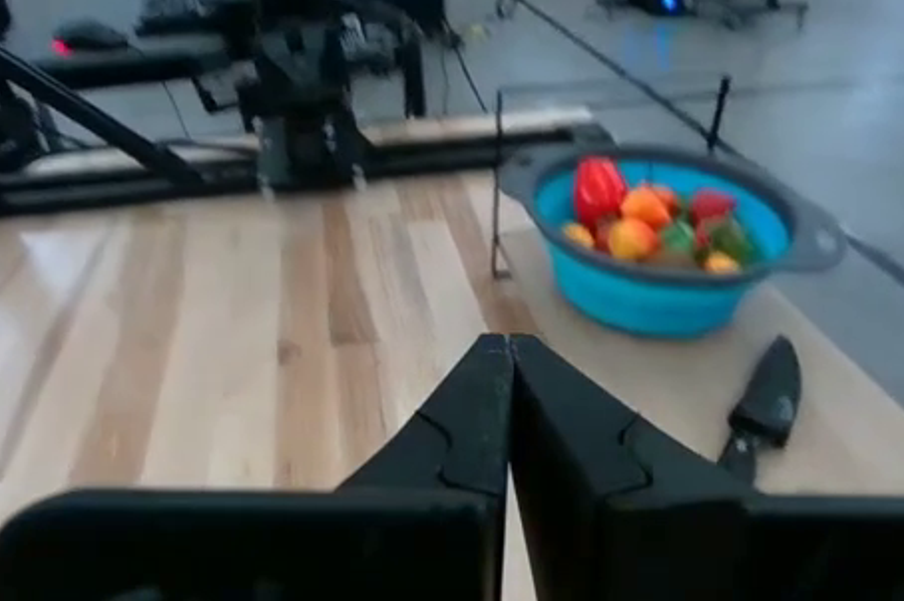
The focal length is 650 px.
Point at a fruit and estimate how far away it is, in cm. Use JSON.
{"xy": [634, 239], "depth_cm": 45.5}
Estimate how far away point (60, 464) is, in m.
0.435
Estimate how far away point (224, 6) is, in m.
1.075
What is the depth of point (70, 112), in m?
0.671
